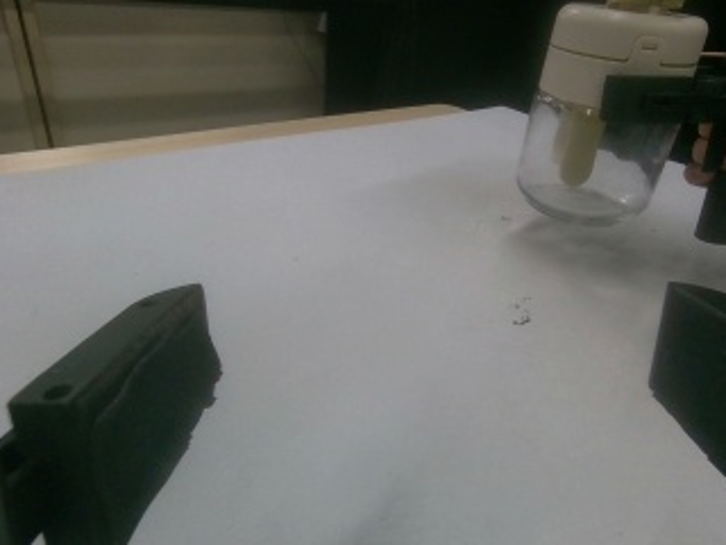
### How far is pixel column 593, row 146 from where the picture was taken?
About 27.3 centimeters

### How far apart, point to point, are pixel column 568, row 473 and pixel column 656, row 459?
About 4.2 centimeters

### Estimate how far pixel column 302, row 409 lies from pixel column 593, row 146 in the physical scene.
About 21.3 centimeters

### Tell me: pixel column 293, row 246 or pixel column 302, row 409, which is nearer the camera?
Pixel column 302, row 409

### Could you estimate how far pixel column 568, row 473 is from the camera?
About 18.4 centimeters

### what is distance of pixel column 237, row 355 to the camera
About 22.0 centimeters

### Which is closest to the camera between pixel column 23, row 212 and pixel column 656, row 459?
Pixel column 656, row 459

